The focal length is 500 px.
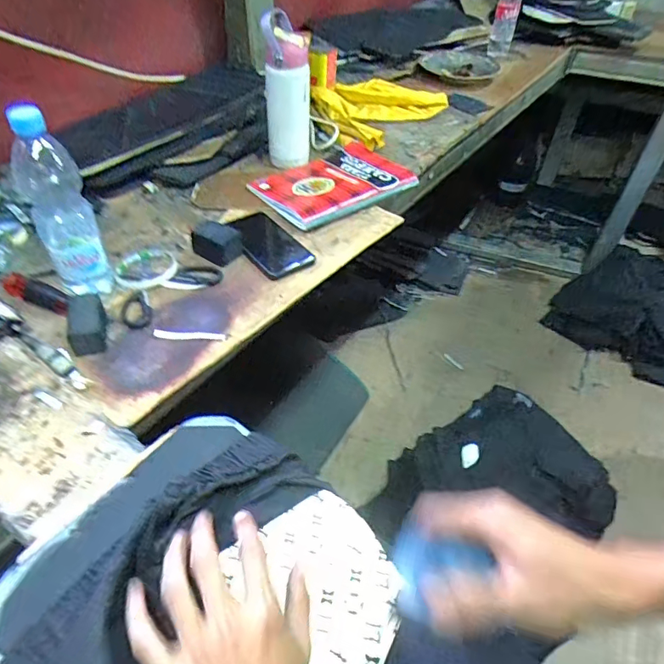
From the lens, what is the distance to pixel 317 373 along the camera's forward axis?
1477mm

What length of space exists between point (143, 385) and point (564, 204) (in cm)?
207.4

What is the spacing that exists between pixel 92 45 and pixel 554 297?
5.162 ft

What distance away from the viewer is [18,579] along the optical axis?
407 millimetres

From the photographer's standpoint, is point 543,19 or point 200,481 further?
point 543,19

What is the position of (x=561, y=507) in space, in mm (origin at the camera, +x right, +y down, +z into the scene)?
(477, 364, 1039)

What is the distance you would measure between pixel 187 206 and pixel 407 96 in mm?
596

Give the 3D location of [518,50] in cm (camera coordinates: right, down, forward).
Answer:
(52.1, -78.6, 139.8)

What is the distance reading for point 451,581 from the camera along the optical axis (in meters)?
0.300

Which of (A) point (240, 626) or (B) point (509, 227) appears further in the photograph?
(B) point (509, 227)

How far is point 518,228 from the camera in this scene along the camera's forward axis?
208.1cm

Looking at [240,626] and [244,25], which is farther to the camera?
[244,25]

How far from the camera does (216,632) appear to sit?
32.7 cm

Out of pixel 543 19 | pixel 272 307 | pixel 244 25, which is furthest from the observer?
pixel 543 19

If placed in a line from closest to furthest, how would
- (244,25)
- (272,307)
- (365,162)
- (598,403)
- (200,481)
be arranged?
(200,481)
(272,307)
(365,162)
(244,25)
(598,403)

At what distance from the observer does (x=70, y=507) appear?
1.507 ft

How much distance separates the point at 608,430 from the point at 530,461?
0.603 meters

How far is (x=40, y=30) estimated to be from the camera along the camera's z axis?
3.227 ft

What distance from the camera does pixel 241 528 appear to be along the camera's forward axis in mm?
390

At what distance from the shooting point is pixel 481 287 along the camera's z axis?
188.1 cm

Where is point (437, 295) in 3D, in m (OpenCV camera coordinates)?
(0.381, -0.130, 1.806)

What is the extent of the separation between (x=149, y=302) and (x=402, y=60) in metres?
0.985

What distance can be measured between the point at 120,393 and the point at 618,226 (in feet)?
6.320
